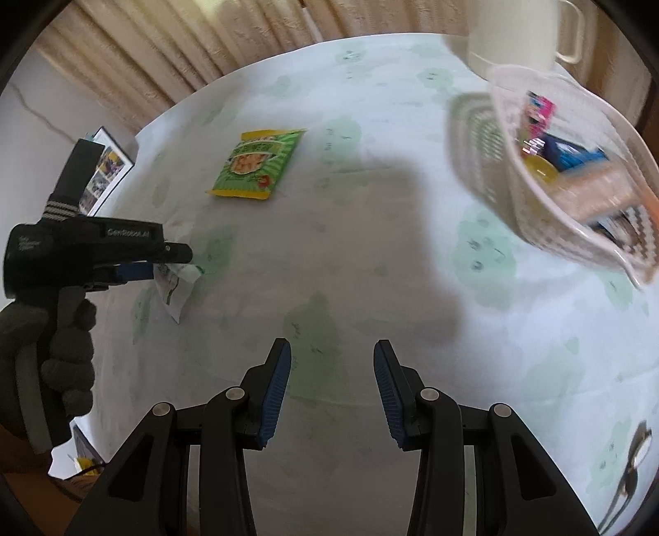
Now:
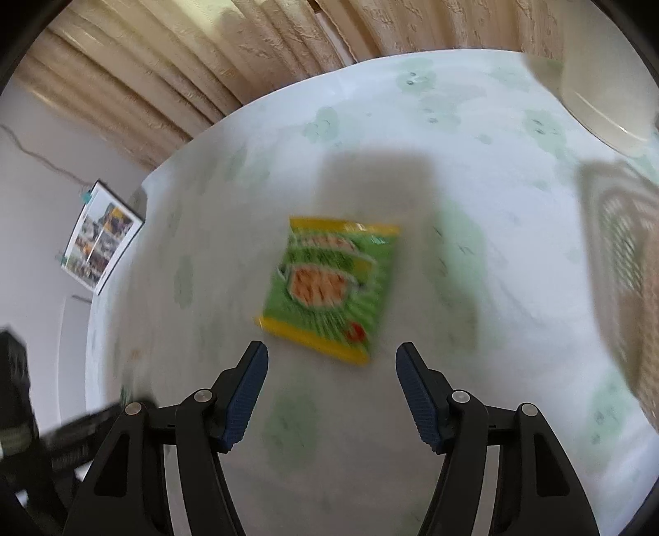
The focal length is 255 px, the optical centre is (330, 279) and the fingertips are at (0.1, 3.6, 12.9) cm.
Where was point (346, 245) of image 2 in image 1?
[269, 138]
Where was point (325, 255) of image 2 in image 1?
[256, 146]
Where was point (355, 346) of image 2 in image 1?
[263, 190]
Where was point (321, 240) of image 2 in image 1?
[255, 139]
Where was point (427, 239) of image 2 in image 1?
[322, 134]
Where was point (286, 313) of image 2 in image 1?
[226, 182]
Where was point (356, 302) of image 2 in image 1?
[268, 164]
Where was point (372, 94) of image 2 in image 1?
[316, 66]
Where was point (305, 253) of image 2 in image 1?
[245, 147]
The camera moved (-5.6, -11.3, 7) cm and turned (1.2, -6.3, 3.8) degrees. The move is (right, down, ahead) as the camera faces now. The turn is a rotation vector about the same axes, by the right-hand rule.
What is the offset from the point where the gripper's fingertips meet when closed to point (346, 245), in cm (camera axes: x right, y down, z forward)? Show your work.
Same point in image 1: (269, 138)
Lens distortion: too large to triangulate
Estimated depth ~ 16.5 cm
Right of the camera = (x - centre x) * depth / focal length = (346 - 330) * 16.5 / 255 = 1.0 cm
Down from the camera = (y - centre y) * depth / focal length = (245 - 279) * 16.5 / 255 = -2.2 cm
From the fingertips = (right, down, depth) - fingertips = (1.0, -2.2, 16.5) - (0.1, 3.6, 12.9) = (0.9, -5.8, 3.6) cm
If I closed now, would that point be between the fingertips? no
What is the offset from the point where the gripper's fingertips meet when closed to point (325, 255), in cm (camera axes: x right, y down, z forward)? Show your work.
Same point in image 1: (256, 146)
Lens distortion: too large to triangulate
Estimated depth ~ 17.0 cm
Right of the camera = (x - centre x) * depth / focal length = (325 - 330) * 17.0 / 255 = -0.3 cm
Down from the camera = (y - centre y) * depth / focal length = (255 - 279) * 17.0 / 255 = -1.6 cm
From the fingertips = (right, down, depth) - fingertips = (-0.3, -1.6, 17.0) - (0.1, 3.6, 12.9) = (-0.4, -5.2, 4.1) cm
If I closed now, would that point be between the fingertips? no
